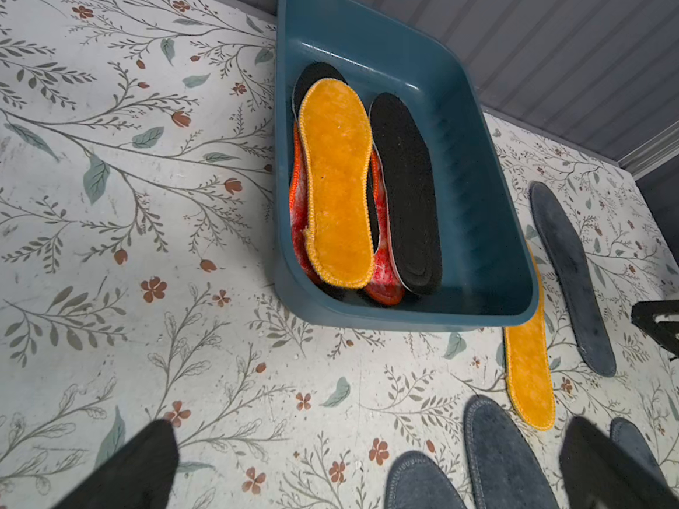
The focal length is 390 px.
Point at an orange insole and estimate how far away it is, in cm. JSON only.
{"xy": [334, 127], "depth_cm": 37.9}
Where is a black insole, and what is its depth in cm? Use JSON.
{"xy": [400, 147], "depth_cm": 43.0}
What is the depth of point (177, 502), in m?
0.223
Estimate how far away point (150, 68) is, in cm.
35.4
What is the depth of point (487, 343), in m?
0.395
